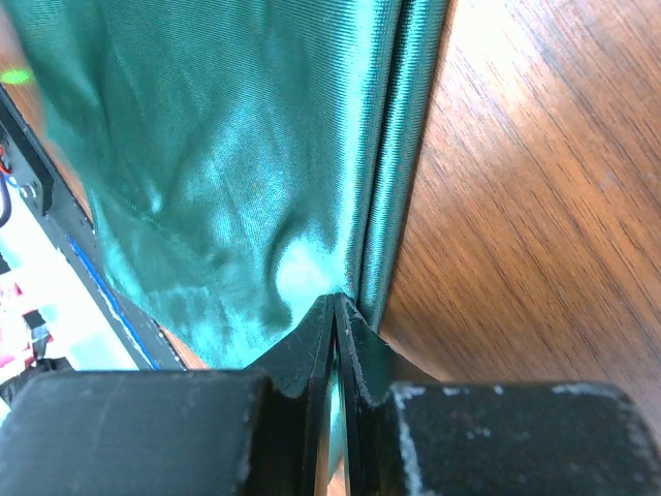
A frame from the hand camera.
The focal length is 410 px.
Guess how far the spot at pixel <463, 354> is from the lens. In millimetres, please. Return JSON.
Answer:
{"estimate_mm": 126}
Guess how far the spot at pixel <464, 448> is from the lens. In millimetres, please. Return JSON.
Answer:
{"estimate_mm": 30}
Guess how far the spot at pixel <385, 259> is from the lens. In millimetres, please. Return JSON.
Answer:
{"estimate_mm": 126}
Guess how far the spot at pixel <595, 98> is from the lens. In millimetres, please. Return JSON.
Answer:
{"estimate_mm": 76}
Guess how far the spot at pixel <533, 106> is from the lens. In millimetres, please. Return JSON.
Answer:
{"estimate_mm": 84}
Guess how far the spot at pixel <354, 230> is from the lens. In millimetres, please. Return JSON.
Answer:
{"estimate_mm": 126}
